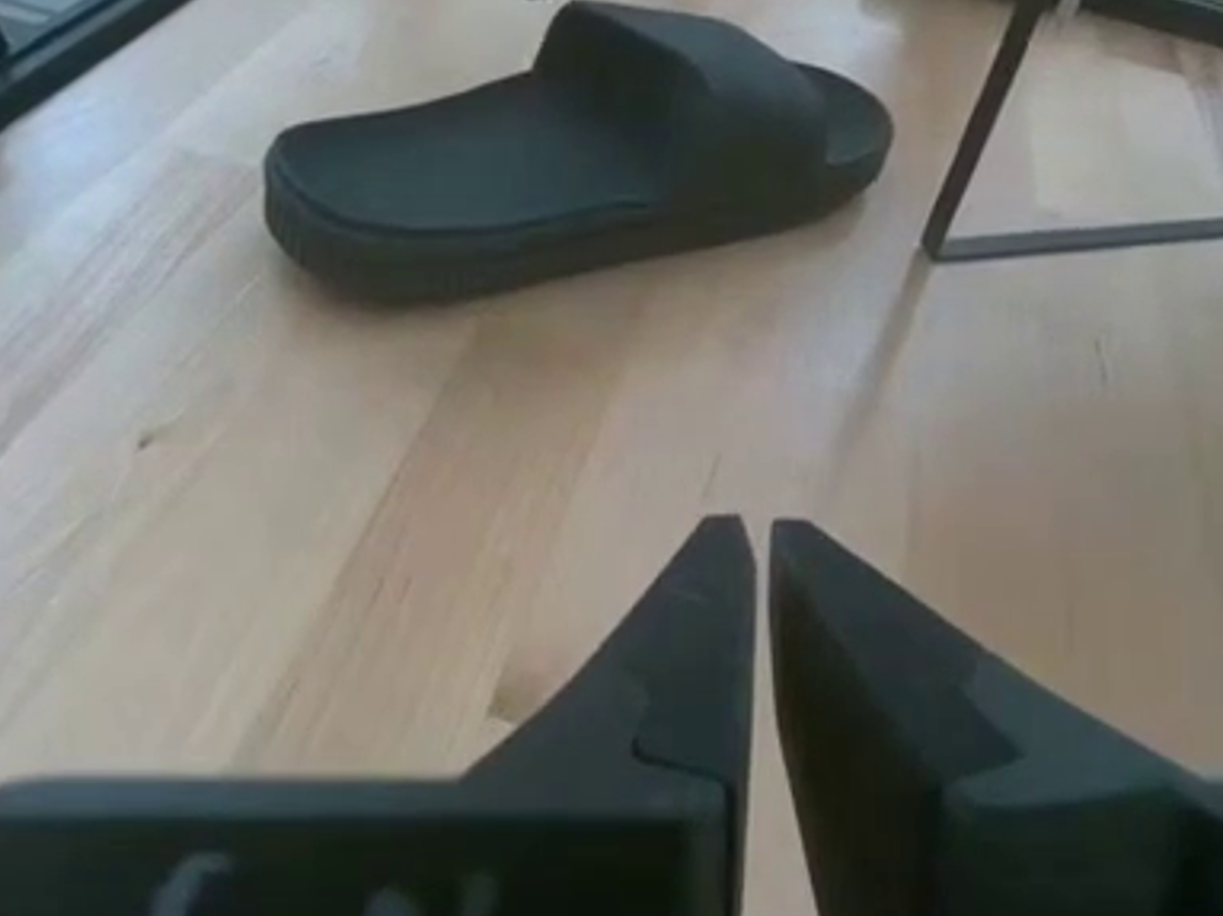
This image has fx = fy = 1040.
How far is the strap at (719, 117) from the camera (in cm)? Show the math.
Actual size ≈ 9.5 cm
Opposite edges: (596, 5), (799, 189)
Apparent size = √((799 - 596)² + (189 - 5)²) = 274 px
Distance from the camera = focal length · actual size / apparent size = 1040 · 9.5 / 274 = 36.1 cm
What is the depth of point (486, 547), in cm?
26.7
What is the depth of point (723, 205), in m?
0.362
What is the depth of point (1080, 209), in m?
0.446
